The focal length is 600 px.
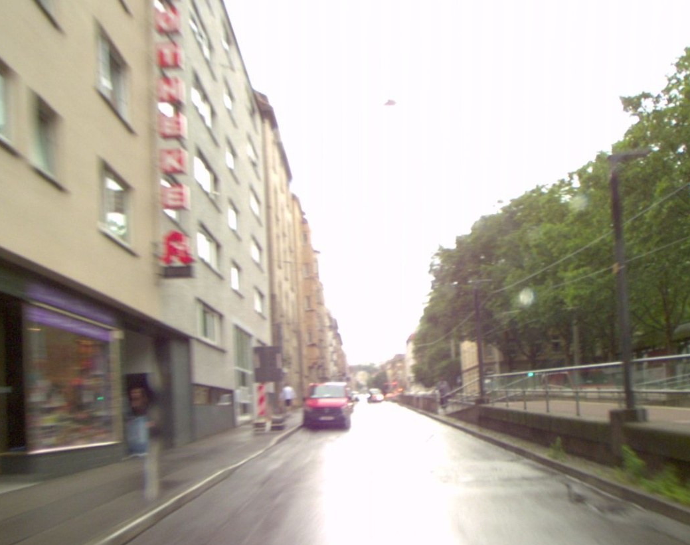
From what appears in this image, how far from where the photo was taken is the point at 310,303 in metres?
61.2

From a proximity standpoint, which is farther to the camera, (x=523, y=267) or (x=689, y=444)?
(x=523, y=267)

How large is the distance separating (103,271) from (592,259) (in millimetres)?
35051

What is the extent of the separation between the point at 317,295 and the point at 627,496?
5604 centimetres

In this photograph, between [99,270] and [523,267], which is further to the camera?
[523,267]

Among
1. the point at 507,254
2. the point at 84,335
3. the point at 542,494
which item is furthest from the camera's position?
the point at 507,254

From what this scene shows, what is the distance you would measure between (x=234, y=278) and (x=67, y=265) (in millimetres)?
15409

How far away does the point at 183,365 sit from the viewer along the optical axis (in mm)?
17084

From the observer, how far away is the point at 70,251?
10.4 m

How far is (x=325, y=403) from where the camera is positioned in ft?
76.1

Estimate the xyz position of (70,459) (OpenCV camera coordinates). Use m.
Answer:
(-4.74, 3.20, 9.99)

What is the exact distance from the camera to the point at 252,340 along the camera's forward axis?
29170mm

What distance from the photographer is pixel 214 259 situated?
74.4ft

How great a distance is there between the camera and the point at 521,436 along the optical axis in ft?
45.5

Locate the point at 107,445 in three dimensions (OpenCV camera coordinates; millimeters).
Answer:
(-4750, 3442, 11609)

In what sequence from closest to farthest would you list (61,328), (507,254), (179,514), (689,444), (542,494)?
(179,514), (689,444), (542,494), (61,328), (507,254)

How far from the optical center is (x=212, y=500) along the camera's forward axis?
8959 millimetres

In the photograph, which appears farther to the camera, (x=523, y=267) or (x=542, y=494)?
(x=523, y=267)

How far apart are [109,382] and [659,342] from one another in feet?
152

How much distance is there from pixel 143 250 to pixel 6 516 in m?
7.79

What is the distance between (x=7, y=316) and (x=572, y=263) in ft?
147

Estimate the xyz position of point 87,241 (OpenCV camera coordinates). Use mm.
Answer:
(-4660, -475, 11256)

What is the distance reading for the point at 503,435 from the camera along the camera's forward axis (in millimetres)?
16134
